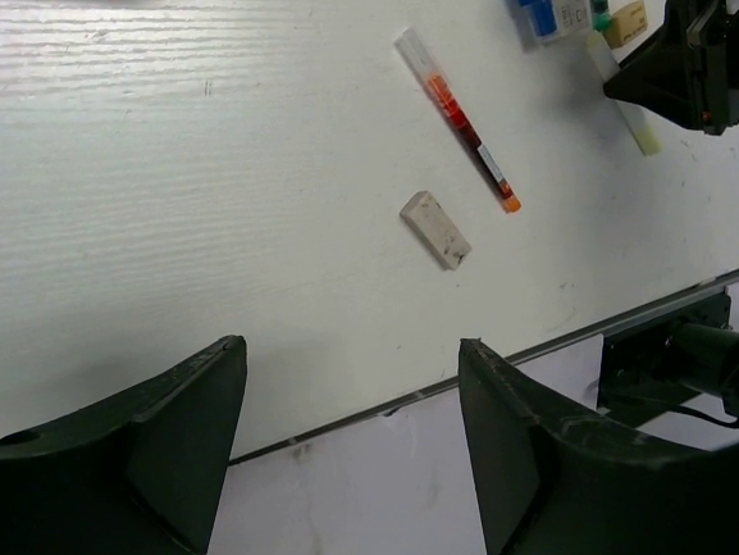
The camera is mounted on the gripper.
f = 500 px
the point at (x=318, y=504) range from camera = 32.1 cm
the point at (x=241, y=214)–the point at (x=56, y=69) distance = 10.1 cm
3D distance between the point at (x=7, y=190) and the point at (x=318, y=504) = 24.6 cm
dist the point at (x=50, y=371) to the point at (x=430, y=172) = 23.7 cm
